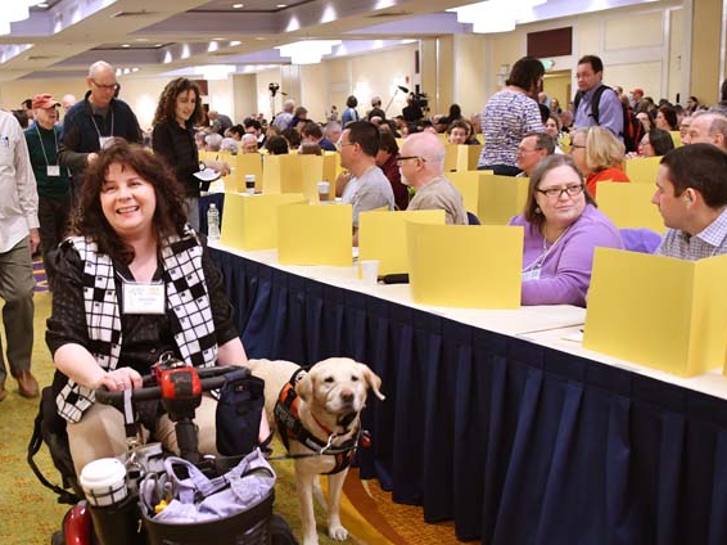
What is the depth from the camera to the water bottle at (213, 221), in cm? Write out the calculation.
Edge pixels: (213, 203), (213, 243)
True size parallel to the image plane ≈ 22.6 cm
Size in pixels = 243 − 203 = 40 px
Focal length ≈ 930 px
Depth = focal length × true size ÷ size in pixels = 930 × 22.6 ÷ 40 = 525.5 cm
